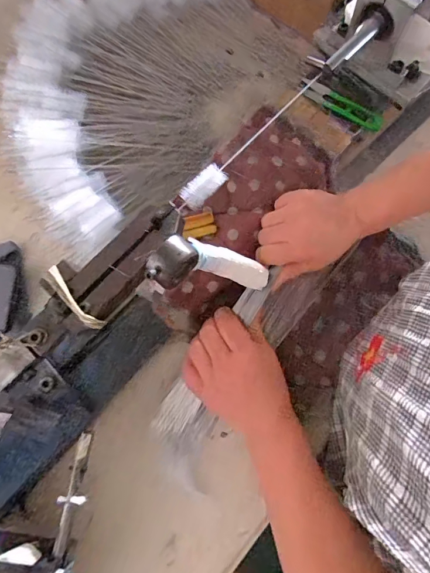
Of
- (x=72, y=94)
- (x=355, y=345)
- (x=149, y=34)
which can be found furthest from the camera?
(x=149, y=34)

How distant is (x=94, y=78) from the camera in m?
0.44

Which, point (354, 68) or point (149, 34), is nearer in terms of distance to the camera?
point (354, 68)

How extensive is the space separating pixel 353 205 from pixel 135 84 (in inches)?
12.54

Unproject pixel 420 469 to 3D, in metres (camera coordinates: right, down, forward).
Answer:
(0.118, 0.100, 0.219)

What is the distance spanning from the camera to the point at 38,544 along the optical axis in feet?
1.23

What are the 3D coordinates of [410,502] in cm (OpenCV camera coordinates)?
(11.2, 11.9, 22.4)

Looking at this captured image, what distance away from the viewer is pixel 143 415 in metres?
0.43

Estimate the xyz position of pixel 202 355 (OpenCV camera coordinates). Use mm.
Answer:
(-8, 61, 385)

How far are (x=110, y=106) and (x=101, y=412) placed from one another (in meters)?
0.34

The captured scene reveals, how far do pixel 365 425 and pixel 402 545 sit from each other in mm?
76

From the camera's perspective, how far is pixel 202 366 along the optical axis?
0.38 metres

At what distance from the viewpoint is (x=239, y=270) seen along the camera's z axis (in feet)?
1.19

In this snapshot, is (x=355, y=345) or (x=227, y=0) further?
(x=227, y=0)

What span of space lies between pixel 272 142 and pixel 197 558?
43.0cm

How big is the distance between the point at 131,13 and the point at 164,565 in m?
0.63

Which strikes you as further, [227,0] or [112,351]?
[227,0]

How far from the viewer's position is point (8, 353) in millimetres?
307

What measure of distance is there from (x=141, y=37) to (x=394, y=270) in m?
0.45

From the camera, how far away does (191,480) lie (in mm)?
428

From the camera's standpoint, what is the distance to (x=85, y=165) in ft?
1.36

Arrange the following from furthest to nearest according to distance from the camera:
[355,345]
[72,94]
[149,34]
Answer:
[149,34]
[72,94]
[355,345]

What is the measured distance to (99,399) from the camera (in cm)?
42.0
